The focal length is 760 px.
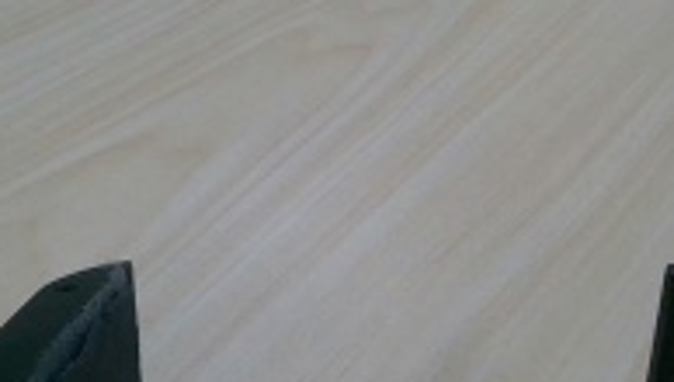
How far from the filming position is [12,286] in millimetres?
188

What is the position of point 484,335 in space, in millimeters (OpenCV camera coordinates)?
(39, 38, 198)

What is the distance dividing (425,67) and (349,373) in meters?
0.129

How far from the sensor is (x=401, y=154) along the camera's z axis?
9.48 inches

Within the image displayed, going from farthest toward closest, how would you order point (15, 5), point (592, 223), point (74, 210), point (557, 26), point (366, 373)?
point (557, 26), point (15, 5), point (592, 223), point (74, 210), point (366, 373)

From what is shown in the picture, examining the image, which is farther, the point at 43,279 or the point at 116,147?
the point at 116,147

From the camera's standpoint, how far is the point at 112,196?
21.3 centimetres

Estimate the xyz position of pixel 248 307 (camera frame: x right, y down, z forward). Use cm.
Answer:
(-2.3, 3.0, 19.4)

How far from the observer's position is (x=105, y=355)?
8.8cm

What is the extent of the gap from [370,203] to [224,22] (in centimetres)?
9.5

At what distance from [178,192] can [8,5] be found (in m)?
0.105

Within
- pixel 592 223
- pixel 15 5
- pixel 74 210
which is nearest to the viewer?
pixel 74 210

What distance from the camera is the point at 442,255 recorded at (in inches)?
8.46

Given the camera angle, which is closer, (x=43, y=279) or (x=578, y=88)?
(x=43, y=279)

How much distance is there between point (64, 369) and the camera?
0.075 meters

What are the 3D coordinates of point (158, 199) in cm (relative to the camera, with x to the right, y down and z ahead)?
(-5.1, 0.3, 21.4)

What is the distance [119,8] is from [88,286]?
201 millimetres

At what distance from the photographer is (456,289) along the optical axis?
20.7 centimetres

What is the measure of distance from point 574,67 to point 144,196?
0.166 m

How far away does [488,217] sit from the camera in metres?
0.228

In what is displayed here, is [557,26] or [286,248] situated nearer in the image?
[286,248]

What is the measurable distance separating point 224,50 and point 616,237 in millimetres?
143

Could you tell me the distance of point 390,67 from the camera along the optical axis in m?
0.270
